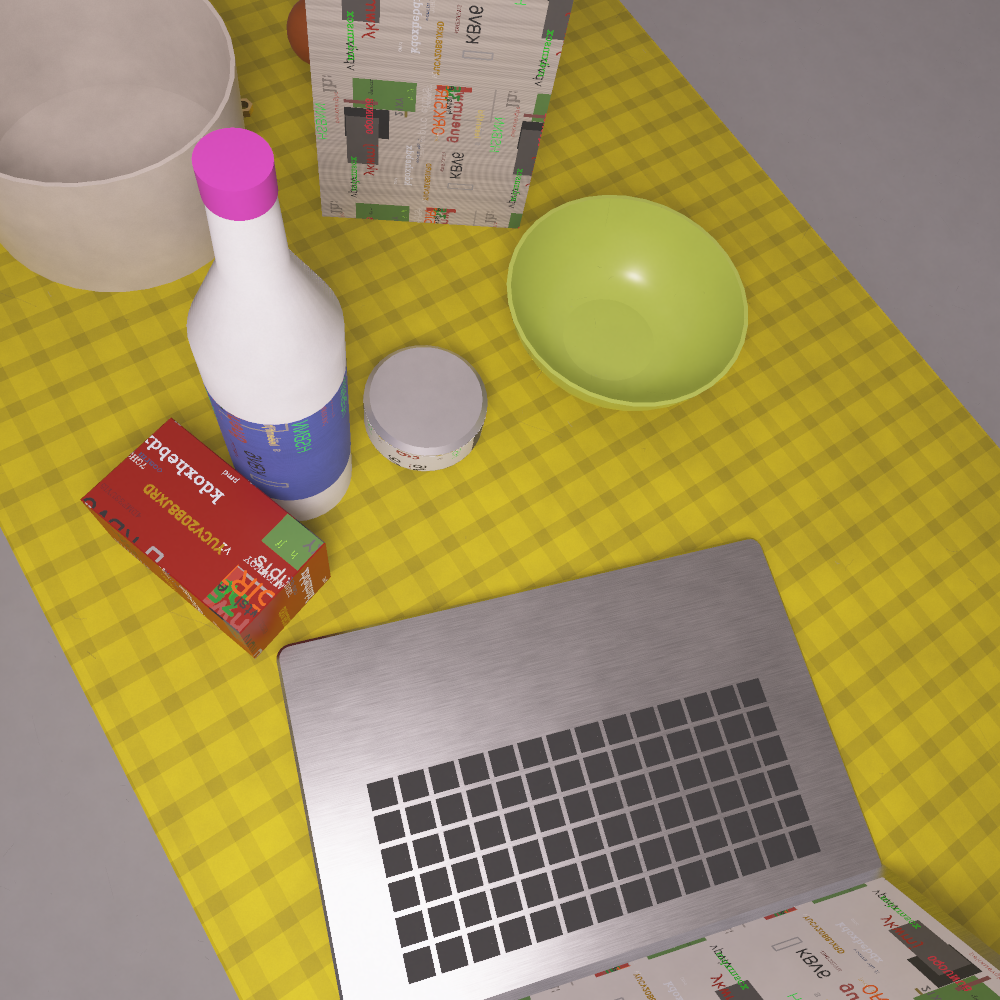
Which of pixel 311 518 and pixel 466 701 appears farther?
pixel 311 518

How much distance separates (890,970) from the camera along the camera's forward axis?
472mm

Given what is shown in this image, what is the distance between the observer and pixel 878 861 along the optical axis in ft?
1.836

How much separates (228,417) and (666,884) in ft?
1.225

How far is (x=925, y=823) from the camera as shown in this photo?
0.584 m

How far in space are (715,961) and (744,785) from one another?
4.19 inches

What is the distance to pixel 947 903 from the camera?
568mm

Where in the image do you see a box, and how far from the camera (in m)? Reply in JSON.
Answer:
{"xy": [211, 536], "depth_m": 0.514}

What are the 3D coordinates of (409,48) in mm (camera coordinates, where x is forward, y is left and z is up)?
(547, 55, 277)

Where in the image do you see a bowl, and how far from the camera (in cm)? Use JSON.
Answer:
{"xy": [626, 302], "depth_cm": 69.5}

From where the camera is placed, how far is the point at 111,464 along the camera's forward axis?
0.598 m

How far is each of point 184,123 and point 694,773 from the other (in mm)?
613

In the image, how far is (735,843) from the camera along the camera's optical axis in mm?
552

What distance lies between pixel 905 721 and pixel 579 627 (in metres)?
0.234

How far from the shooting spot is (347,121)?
23.63 inches

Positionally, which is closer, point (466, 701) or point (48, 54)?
point (466, 701)

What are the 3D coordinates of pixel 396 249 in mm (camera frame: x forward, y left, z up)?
(689, 80, 194)

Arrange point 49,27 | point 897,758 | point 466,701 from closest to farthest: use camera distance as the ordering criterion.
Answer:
point 466,701 < point 897,758 < point 49,27

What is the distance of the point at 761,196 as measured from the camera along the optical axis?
75.7 centimetres
